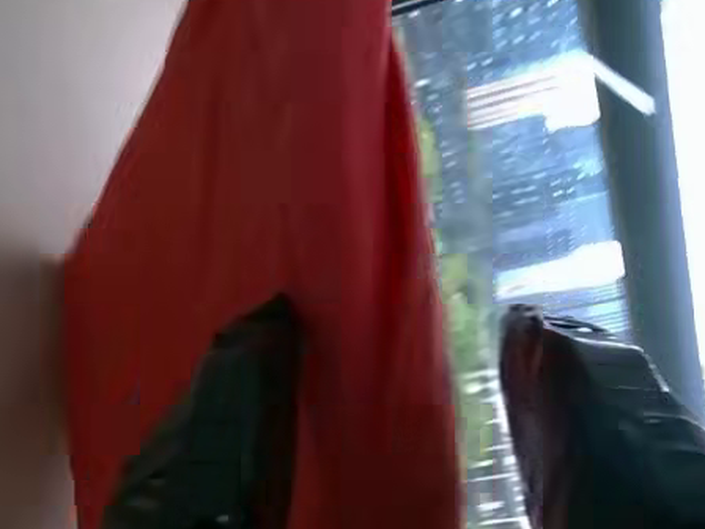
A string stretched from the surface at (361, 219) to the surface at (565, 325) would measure 3.0 centimetres.
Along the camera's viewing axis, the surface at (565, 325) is 8.0 centimetres out.
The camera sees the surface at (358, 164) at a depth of 8.5 centimetres.
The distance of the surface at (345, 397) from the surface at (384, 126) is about 3.8 centimetres.
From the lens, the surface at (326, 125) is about 8.7 centimetres away.
